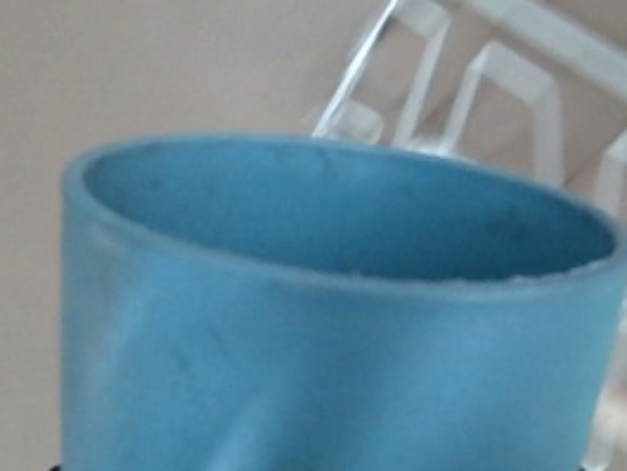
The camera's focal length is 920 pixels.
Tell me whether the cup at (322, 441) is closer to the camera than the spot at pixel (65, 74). yes
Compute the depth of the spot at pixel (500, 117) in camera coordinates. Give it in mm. 502 millimeters
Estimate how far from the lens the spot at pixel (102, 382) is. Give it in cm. 10.8 centimeters
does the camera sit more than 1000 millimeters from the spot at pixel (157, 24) no
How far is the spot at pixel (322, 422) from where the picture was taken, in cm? 9.7 centimeters
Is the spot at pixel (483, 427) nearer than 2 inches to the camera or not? no
